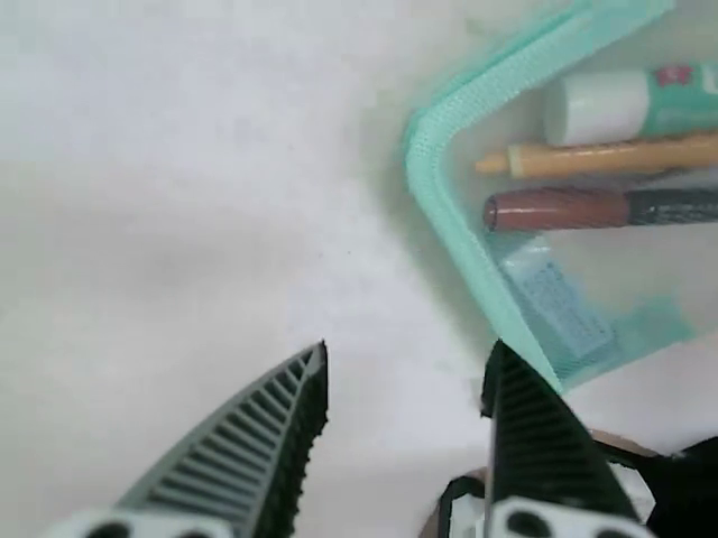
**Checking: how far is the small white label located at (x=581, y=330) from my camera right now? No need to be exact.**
21 centimeters

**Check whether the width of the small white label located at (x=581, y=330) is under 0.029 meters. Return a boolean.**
True

